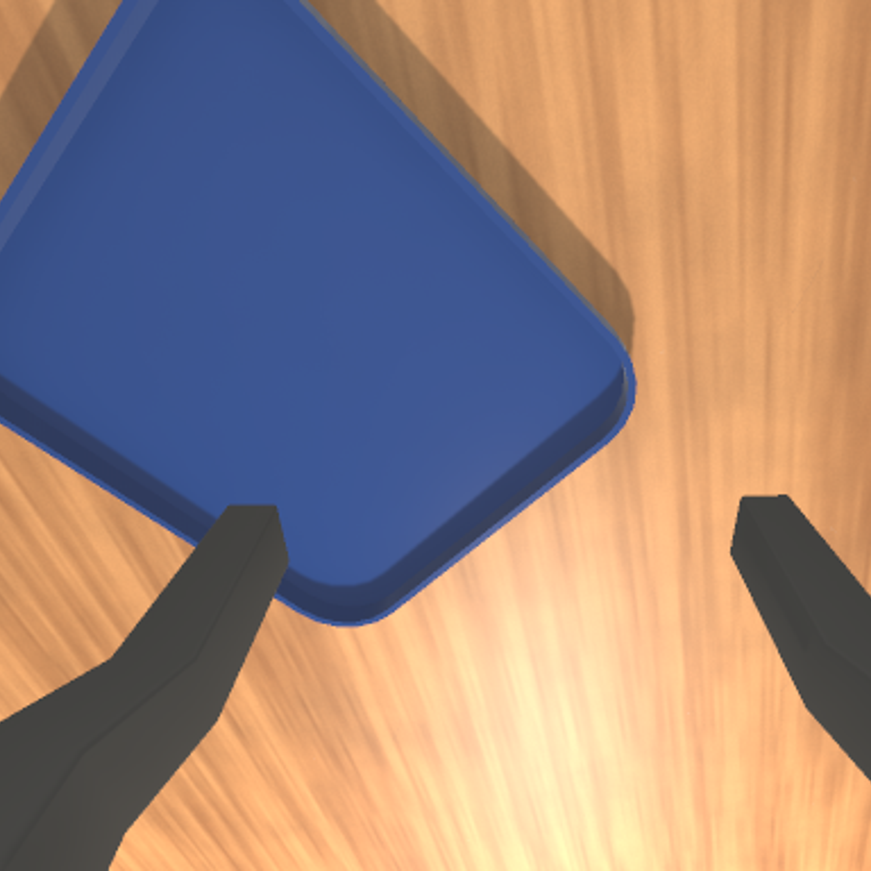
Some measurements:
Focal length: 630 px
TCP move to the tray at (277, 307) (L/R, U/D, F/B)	7 cm left, 0 cm up and 10 cm forward
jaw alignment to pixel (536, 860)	1 cm right and 30 cm down
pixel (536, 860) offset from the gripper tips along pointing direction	10 cm
